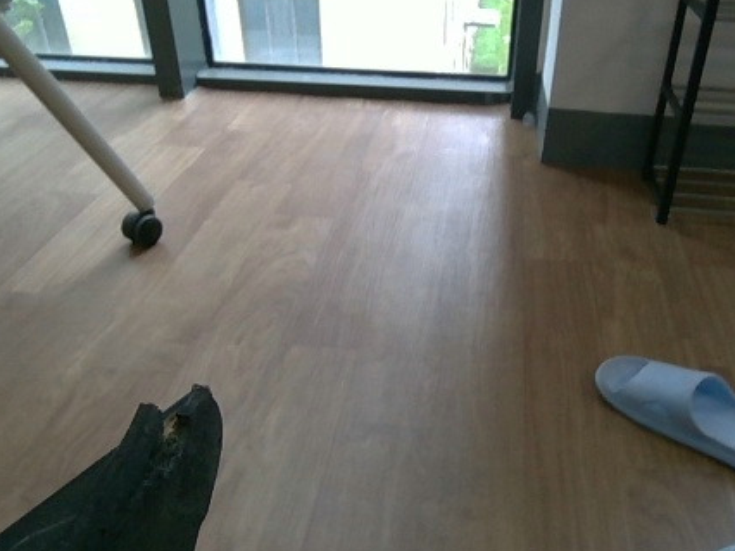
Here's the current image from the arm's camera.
What is the distance between the camera and the spot at (342, 140)?
a) 4.8 feet
b) 8.3 feet
Answer:
a)
What is the true 3D distance from the spot at (25, 522) to the spot at (342, 140)?
a) 33.3 feet
b) 8.9 feet
c) 17.2 feet
d) 4.6 feet
Answer:
d)
quick check: the spot at (233, 42) or the spot at (207, 140) closer to cam?
a) the spot at (233, 42)
b) the spot at (207, 140)
Answer:
b)
Nearer to camera: the spot at (421, 304), or the spot at (25, 522)?
a) the spot at (25, 522)
b) the spot at (421, 304)
Answer:
a)
